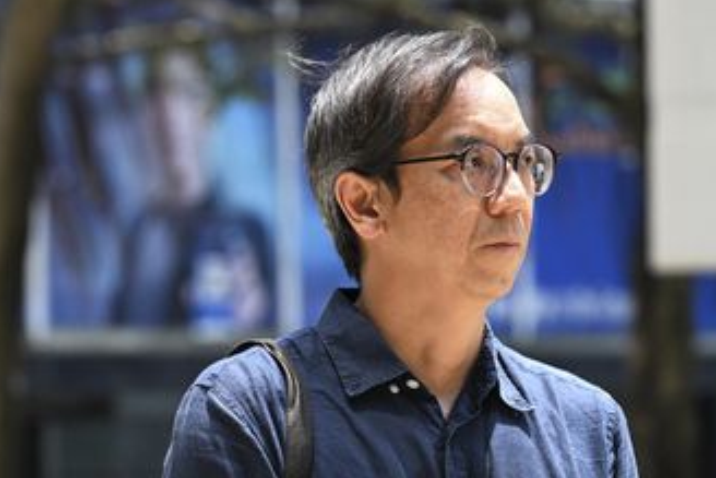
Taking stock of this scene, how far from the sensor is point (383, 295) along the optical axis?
148 inches

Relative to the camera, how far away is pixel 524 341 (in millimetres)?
30742

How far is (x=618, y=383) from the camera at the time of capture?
3209 centimetres

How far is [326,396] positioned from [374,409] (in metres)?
0.06

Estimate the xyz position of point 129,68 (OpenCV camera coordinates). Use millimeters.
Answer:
(-2230, -1664, 29389)

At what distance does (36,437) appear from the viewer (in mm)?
28977

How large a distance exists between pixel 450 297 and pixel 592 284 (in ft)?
91.9

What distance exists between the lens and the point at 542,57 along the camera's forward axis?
18283 millimetres

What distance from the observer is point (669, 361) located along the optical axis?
58.2 feet

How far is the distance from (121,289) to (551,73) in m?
9.18

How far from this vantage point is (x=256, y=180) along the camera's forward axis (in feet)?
97.5

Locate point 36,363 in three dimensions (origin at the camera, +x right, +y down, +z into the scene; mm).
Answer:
(-3116, 1206, 29015)

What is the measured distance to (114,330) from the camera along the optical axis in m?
29.3

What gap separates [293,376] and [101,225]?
2584 centimetres

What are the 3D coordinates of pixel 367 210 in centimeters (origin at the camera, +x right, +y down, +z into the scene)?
(1, -4, 371)

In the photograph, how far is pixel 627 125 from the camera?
18.8 m

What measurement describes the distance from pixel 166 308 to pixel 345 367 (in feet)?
85.2
